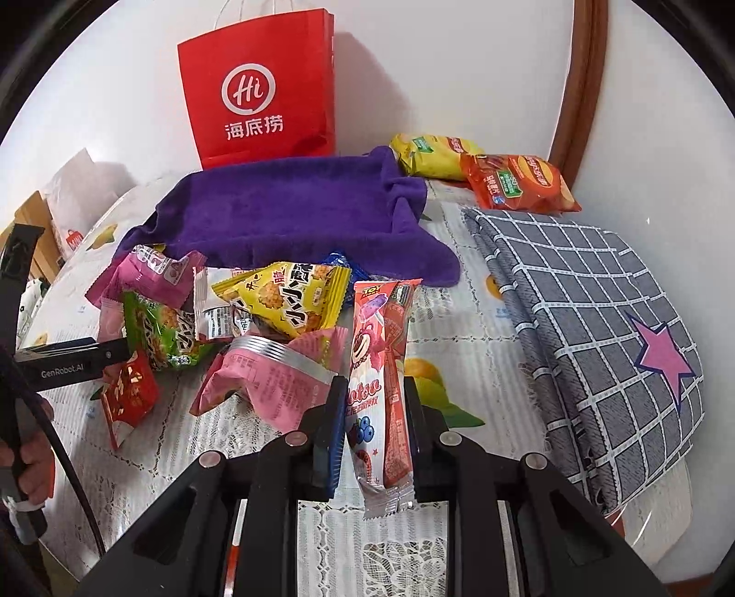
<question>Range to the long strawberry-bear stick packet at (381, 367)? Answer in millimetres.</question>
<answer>104 millimetres</answer>
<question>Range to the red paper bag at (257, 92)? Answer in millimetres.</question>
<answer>286 millimetres</answer>
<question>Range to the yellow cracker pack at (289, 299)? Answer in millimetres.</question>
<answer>172 millimetres</answer>
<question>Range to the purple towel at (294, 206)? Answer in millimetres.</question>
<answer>327 millimetres</answer>
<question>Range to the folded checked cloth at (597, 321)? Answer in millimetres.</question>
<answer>195 millimetres</answer>
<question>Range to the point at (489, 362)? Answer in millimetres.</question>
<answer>202 millimetres</answer>
